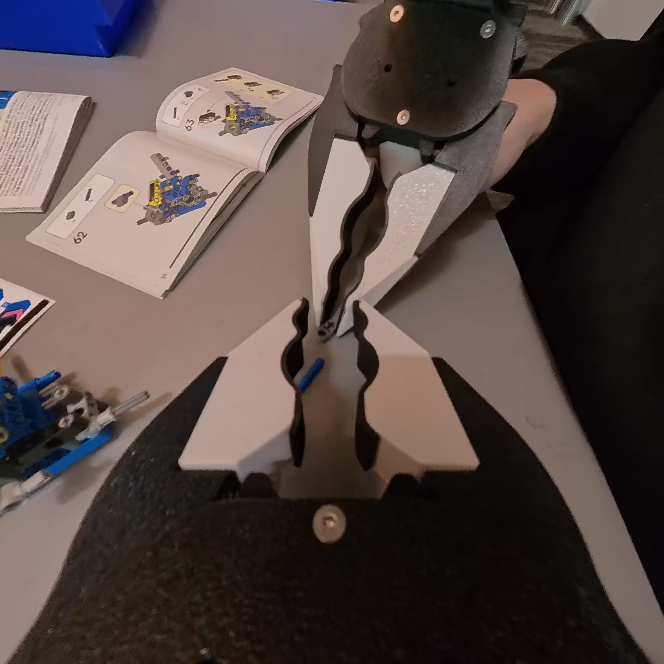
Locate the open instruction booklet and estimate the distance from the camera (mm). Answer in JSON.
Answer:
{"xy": [172, 186], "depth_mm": 202}

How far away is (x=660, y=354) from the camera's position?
13.1 cm

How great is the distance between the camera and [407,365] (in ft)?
0.302

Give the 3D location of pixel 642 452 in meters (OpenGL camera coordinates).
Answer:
(0.153, -0.059, -0.137)

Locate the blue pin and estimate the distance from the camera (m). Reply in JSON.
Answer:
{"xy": [310, 374], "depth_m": 0.162}

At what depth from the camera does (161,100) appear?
26.2 centimetres

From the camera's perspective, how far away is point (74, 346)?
0.159m

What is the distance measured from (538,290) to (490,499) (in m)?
0.191

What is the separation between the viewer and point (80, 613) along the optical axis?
0.042 m

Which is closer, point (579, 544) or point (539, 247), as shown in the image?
point (579, 544)

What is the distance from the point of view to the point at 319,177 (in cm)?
15.0

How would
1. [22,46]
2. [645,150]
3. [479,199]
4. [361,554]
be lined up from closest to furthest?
[361,554] → [645,150] → [479,199] → [22,46]

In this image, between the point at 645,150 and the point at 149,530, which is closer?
the point at 149,530

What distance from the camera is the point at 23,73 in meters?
0.260

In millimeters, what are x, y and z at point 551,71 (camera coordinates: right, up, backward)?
(133, 158, -169)

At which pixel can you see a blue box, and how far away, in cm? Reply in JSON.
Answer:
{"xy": [68, 25], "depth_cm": 25.8}

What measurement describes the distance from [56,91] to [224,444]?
0.380 m

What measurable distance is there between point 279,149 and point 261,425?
259 mm

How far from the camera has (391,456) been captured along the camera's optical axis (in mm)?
67

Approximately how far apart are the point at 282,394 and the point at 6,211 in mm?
258
